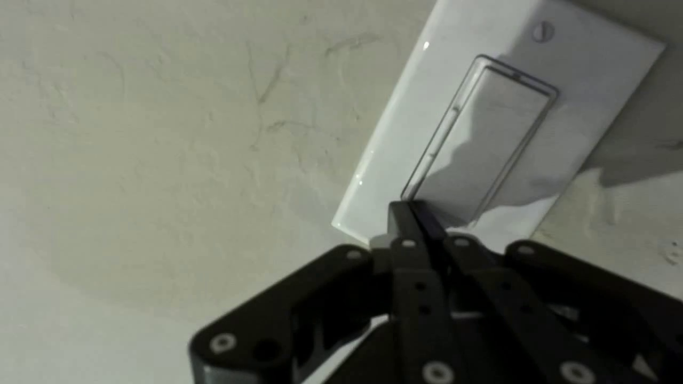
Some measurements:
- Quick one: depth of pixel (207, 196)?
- 8.1 inches.
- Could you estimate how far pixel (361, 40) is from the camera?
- 6.4 inches.
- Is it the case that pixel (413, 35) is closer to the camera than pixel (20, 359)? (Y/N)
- Y.
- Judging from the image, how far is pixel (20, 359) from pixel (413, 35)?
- 13.4 inches.
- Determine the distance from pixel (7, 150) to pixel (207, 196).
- 5.0 inches.
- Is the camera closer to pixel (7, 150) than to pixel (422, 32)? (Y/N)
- N.
